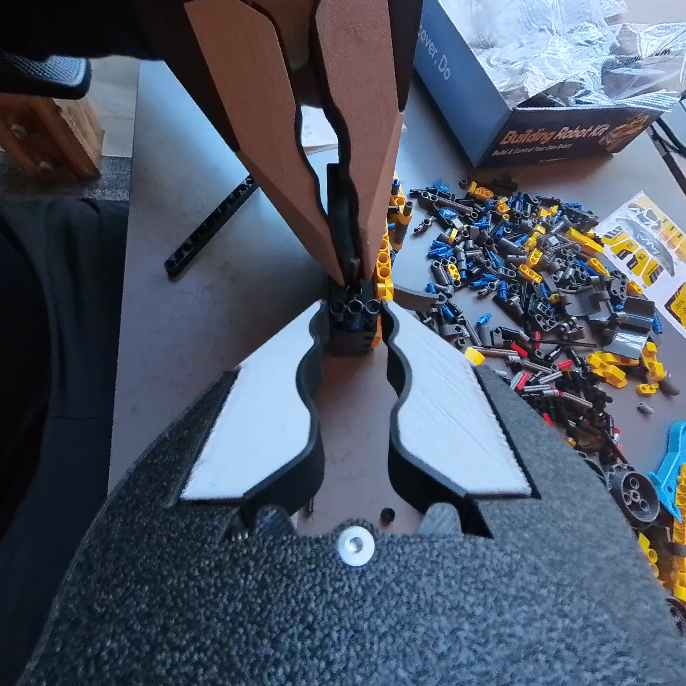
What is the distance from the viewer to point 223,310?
8.52 inches

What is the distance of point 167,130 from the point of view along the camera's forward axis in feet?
0.844

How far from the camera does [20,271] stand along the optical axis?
0.273 metres

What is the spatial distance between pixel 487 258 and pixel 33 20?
0.345 m

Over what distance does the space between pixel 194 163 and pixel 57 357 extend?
187mm

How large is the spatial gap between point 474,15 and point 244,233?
370mm

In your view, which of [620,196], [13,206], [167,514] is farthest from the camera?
[620,196]

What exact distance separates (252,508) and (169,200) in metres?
0.242

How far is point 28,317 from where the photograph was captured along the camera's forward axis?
26.8cm

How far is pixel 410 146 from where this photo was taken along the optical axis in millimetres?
303

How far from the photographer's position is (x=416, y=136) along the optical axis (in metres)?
0.309

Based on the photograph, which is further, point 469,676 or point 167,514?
point 167,514

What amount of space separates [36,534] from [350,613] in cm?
29.2

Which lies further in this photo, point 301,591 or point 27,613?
point 27,613

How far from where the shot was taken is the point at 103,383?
0.274m

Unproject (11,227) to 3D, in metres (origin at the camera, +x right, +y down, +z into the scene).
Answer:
(-0.288, -0.102, 0.299)

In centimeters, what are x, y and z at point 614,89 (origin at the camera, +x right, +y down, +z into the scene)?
(26.5, -24.7, 29.7)

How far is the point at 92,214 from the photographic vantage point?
0.329 m

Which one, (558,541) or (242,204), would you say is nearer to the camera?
(558,541)

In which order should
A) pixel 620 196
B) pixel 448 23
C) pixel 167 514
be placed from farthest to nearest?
pixel 620 196 > pixel 448 23 > pixel 167 514

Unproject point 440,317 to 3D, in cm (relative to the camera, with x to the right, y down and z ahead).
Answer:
(7.4, -2.0, 24.0)

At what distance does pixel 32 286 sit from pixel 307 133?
0.262 metres

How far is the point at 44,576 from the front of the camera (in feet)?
0.743
